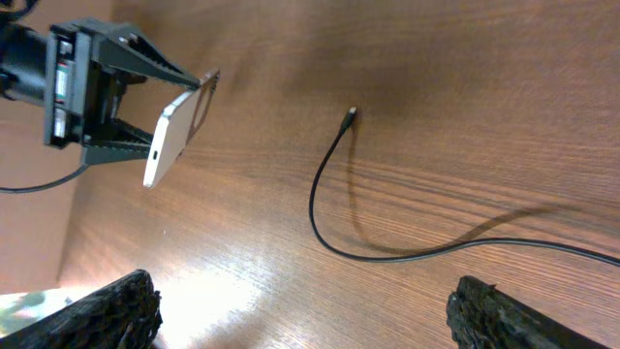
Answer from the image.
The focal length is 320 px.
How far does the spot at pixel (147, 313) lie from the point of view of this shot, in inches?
3.6 in or so.
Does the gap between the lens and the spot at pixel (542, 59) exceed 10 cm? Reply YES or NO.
YES.
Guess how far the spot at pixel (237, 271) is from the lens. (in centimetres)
The camera is 41.6 cm from the spot at pixel (237, 271).
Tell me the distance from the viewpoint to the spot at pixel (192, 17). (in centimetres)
58.5 cm.
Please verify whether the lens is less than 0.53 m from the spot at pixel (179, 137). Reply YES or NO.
YES.
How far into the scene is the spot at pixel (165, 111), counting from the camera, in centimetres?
It's roughly 22.9 cm from the lens.
